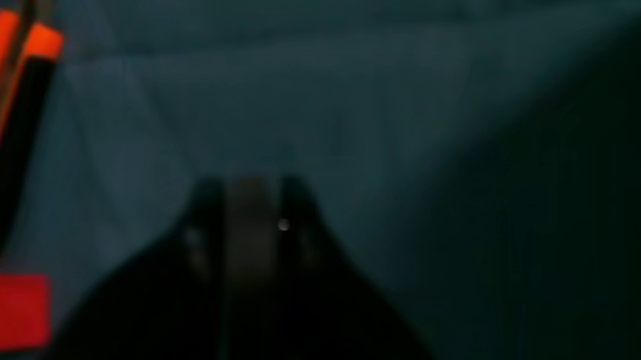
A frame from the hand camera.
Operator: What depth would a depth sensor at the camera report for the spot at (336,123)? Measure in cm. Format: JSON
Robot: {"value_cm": 21.1}
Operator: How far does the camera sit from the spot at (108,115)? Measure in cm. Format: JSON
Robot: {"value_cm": 26.4}
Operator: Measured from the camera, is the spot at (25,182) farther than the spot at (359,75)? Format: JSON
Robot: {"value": true}
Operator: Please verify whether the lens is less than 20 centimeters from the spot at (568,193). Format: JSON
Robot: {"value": true}
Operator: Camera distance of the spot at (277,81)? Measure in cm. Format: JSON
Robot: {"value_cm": 22.5}
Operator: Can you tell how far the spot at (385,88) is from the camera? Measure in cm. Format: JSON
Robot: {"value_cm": 20.4}
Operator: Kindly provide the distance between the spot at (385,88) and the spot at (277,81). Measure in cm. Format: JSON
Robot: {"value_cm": 3.9}
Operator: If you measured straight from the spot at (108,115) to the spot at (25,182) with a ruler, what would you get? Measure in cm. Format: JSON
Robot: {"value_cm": 5.7}
